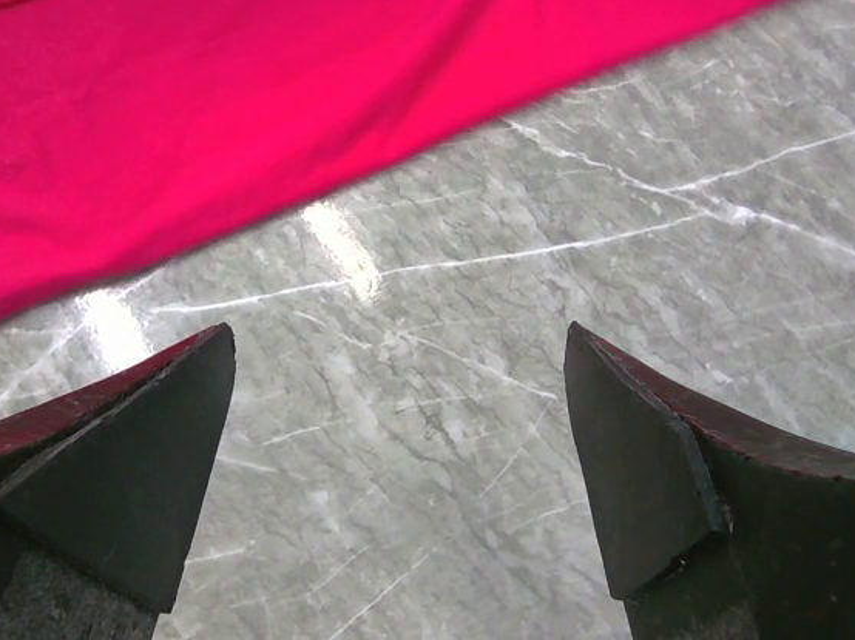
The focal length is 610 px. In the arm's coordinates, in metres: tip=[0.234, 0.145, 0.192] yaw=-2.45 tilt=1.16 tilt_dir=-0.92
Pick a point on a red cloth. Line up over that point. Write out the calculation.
Red cloth: at (150, 76)
Going straight down, the gripper lands at: (378, 396)
Offset right in the image ~ -0.139 m
Offset up in the image ~ 0.180 m
Image right, in the arm's axes = (cos(yaw), sin(yaw)) = (cos(-2.45), sin(-2.45)) = (-0.770, -0.638)
Image up, in the arm's axes = (-sin(yaw), cos(yaw)) = (0.638, -0.770)
Move = offset right * image right + offset up * image up = -0.139 * (-0.770, -0.638) + 0.180 * (0.638, -0.770) = (0.222, -0.050) m
New position = tip + move = (0.234, 0.145) + (0.222, -0.050) = (0.456, 0.095) m
Distance to move = sqrt(0.222**2 + (-0.050)**2) = 0.228 m
Lined up before the move (within 0.02 m)? 0.228 >= 0.02, so no
